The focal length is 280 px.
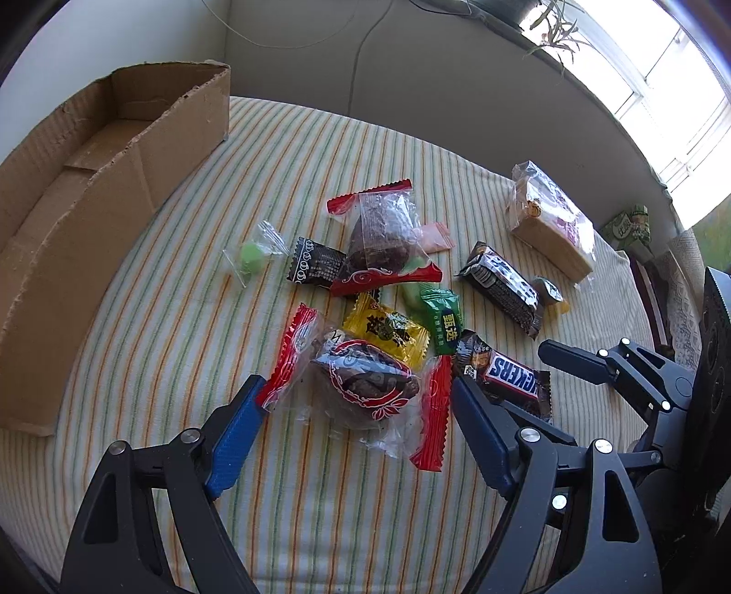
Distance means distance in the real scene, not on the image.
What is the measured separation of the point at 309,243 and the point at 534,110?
62.4cm

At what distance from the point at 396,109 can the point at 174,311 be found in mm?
575

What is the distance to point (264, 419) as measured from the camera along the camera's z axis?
0.113m

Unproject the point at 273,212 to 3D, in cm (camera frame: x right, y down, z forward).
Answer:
(-5.4, -5.6, 16.1)

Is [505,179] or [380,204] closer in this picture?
[380,204]

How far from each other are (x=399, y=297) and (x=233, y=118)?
21.2 centimetres

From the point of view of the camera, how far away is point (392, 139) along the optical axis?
0.760 feet

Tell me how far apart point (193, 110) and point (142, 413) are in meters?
0.167

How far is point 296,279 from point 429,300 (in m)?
0.075

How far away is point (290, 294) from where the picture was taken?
14.4 cm

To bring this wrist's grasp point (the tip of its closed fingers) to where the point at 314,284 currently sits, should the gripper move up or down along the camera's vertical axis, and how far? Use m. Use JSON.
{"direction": "up", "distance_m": 0.045}

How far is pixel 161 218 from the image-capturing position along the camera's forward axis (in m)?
0.138

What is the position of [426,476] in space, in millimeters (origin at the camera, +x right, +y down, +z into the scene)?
(34, 88, 122)

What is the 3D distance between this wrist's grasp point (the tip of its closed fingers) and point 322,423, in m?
0.028

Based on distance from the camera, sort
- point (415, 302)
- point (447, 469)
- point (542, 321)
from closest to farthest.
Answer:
point (447, 469)
point (415, 302)
point (542, 321)

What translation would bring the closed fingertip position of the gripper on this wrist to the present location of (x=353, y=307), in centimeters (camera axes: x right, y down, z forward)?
(-0.3, -3.3, 1.1)

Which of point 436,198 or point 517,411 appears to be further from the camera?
point 436,198

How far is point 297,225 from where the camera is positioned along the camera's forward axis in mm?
162

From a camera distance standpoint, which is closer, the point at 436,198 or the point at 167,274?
the point at 167,274

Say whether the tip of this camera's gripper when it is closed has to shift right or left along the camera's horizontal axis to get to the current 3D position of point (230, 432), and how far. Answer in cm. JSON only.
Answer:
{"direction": "left", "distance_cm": 4.1}

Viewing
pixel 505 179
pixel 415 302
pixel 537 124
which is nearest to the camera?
pixel 415 302

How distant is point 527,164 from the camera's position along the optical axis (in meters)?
0.224

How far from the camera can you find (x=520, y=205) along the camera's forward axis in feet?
0.676

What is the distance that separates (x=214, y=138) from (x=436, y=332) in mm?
205

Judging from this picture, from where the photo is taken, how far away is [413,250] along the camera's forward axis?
128 mm

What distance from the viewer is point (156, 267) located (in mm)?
126

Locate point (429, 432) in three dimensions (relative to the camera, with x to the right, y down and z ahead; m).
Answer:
(0.028, 0.052, 0.102)
